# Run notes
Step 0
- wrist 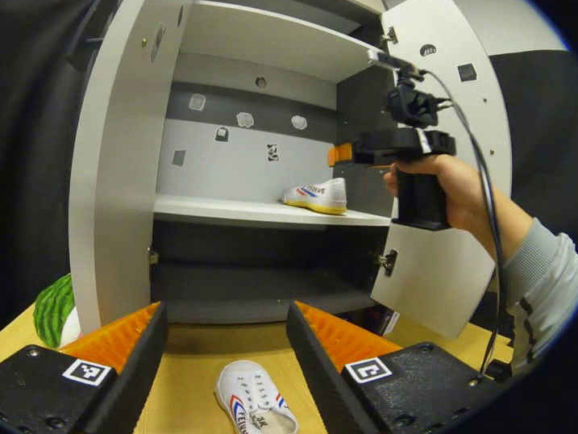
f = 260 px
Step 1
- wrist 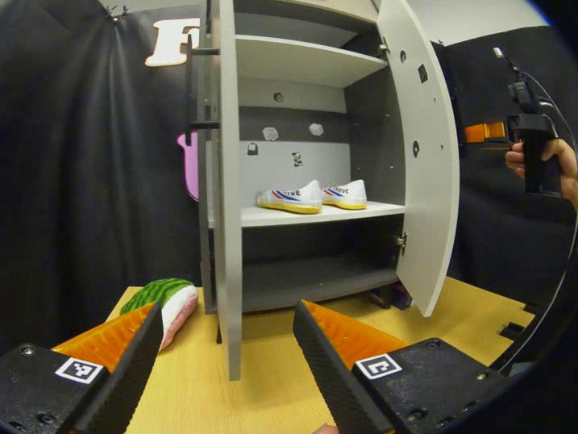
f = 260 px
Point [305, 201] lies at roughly 52.7 cm from the camera.
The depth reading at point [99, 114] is 62.1 cm.
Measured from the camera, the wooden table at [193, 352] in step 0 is 40.9 cm away.
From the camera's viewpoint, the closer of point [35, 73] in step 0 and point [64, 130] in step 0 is point [35, 73] in step 0.
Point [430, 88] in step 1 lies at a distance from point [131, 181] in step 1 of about 93.6 cm.
